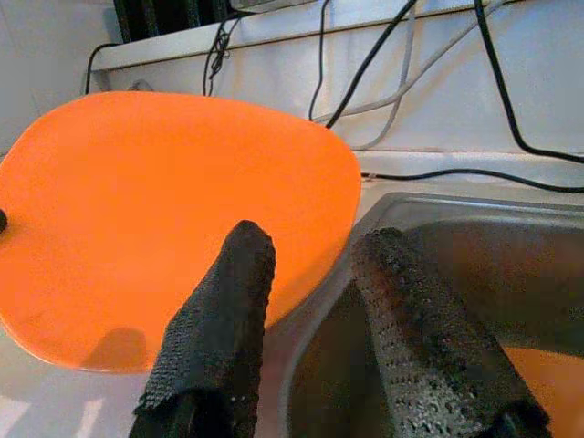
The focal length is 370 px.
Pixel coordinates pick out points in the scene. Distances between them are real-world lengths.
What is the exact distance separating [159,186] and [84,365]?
0.120m

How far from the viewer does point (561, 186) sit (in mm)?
392

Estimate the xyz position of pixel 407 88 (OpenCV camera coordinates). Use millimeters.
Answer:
(133, -144, 407)

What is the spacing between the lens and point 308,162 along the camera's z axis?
0.812 ft

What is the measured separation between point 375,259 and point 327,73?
0.454 metres

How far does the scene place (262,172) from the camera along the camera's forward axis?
9.67 inches

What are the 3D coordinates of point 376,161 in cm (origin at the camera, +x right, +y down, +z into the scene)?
(11.9, -7.5, 49.7)

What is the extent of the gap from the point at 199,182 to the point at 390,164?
31.9 centimetres

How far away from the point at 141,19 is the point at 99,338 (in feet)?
2.373

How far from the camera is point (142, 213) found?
8.60 inches

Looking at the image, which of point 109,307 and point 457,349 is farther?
point 109,307

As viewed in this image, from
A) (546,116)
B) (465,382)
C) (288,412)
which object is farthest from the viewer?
(546,116)

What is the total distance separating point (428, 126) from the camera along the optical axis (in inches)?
18.08

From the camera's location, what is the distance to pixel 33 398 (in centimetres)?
21.3

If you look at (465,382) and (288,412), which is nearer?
(465,382)

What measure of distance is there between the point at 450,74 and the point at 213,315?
0.443 meters

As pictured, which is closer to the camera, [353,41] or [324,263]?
[324,263]

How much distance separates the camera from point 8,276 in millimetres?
173

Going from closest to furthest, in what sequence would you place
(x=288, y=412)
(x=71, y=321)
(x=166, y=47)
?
(x=71, y=321)
(x=288, y=412)
(x=166, y=47)

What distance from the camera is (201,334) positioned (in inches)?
2.40

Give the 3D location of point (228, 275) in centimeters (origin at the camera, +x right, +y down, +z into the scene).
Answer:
(-1.2, 1.2, 7.5)

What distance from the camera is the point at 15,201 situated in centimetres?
21.0

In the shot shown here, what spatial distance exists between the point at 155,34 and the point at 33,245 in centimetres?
61.8
